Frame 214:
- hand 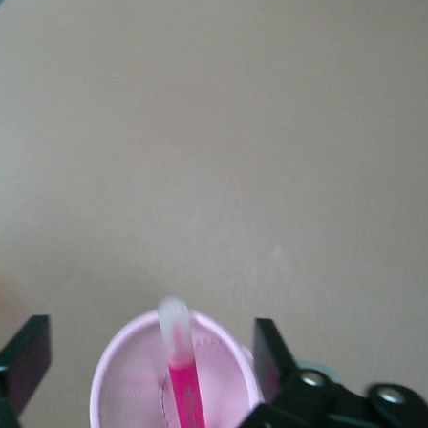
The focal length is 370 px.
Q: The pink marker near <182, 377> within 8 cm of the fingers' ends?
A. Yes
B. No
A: A
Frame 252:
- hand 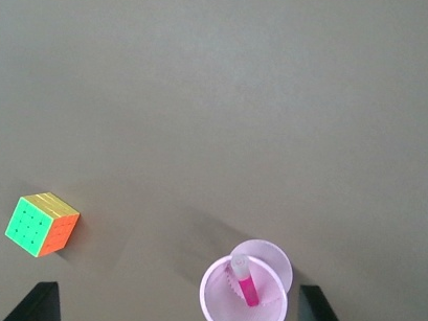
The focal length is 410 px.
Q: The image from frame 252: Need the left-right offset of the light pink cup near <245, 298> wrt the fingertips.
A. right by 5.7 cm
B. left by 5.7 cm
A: A
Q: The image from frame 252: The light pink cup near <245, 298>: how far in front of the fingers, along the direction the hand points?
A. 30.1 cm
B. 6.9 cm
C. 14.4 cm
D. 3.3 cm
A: A
